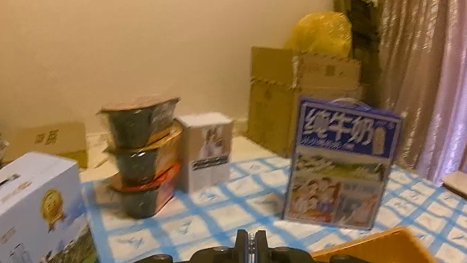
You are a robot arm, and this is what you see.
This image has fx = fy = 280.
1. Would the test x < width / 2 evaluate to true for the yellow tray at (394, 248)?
No.
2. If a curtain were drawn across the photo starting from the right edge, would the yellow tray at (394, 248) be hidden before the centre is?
Yes.
